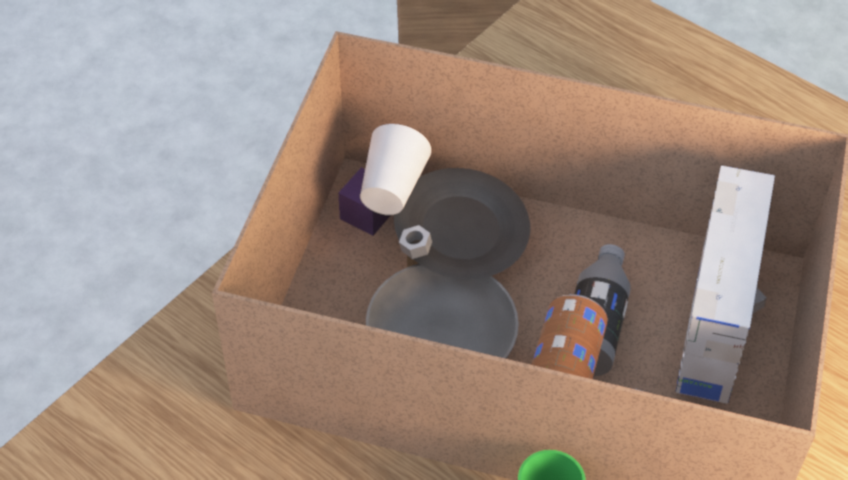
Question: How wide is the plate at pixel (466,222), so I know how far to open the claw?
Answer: Approximately 0.15 meters.

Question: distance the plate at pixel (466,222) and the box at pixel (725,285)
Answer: Approximately 0.34 meters.

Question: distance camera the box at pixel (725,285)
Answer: Approximately 1.46 meters.

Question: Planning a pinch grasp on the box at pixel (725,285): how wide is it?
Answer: Approximately 0.06 meters.

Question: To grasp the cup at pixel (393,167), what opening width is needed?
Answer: Approximately 0.06 meters.

